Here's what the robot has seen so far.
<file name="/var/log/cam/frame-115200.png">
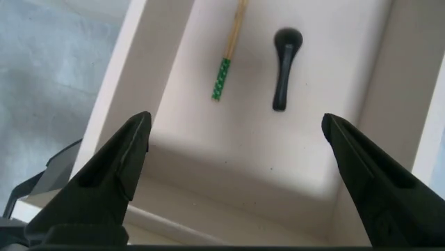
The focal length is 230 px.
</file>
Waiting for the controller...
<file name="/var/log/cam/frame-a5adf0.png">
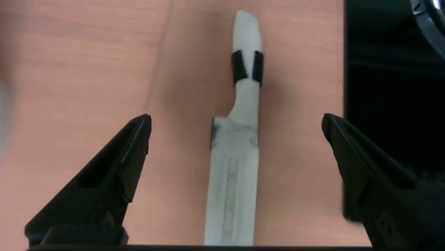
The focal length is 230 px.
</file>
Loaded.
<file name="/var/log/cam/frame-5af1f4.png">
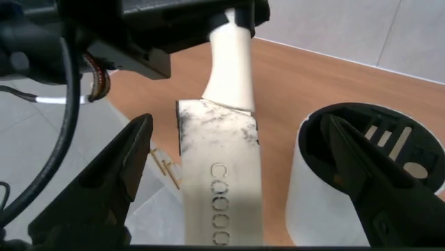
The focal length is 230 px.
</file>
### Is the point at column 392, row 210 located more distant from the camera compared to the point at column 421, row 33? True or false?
false

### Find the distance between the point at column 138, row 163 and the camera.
100 millimeters

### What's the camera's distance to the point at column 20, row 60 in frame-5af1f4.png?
159 millimeters

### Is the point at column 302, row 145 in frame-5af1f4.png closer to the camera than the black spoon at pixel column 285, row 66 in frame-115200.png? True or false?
true

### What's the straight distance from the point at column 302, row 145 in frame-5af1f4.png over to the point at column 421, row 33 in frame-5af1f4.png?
544 millimeters

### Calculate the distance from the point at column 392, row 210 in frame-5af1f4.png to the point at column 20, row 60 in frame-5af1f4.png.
226 millimeters

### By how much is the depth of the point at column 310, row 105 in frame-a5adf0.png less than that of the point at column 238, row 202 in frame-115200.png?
130 millimeters

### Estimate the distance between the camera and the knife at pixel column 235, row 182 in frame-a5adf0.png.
207 millimeters

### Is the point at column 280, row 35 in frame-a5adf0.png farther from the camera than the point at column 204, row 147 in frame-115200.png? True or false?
false

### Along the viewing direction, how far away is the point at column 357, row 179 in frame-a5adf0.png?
91 millimeters

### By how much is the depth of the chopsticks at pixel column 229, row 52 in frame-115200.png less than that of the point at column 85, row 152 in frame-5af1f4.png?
578 millimeters

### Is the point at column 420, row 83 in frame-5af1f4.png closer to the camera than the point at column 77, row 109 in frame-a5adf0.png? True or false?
false

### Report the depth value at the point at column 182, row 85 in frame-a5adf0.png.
251 millimeters

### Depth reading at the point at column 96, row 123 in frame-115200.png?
258 millimeters

